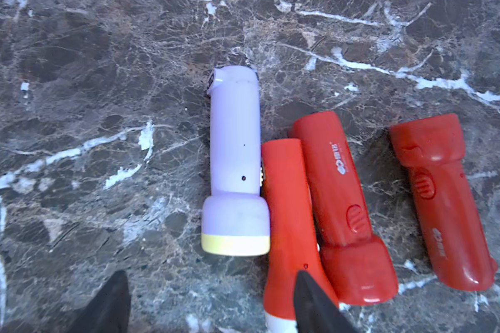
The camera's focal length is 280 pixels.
Where is the red flashlight near (357, 261) left-right relative to the gripper fingers, and how far in cm?

9.4 cm to the right

Tell me the distance from the camera to the red flashlight near (357, 261). I need it in cm.

18.0 cm

In this image, is the lilac flashlight near (234, 207) less than 4 cm from the tips of the fingers? Reply YES or NO.

NO

